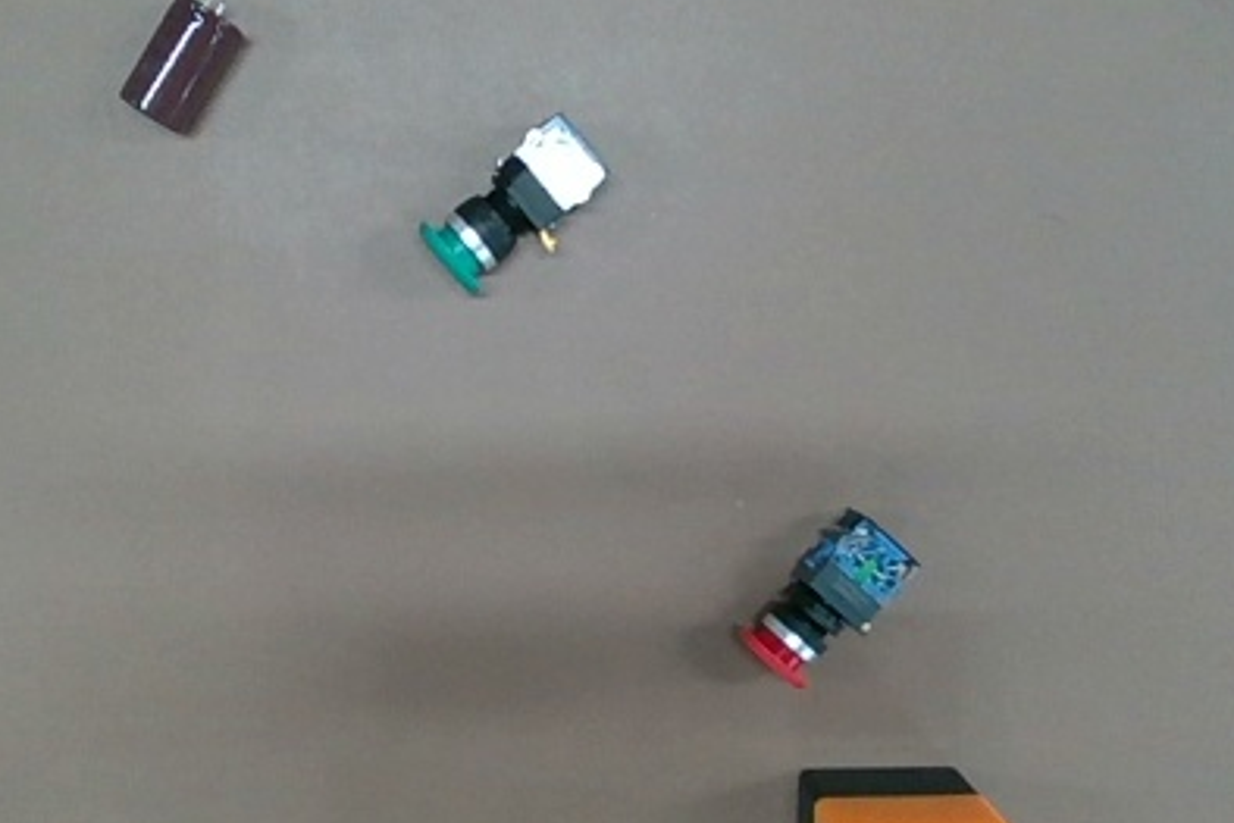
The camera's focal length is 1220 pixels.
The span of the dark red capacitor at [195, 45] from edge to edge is 31 mm.
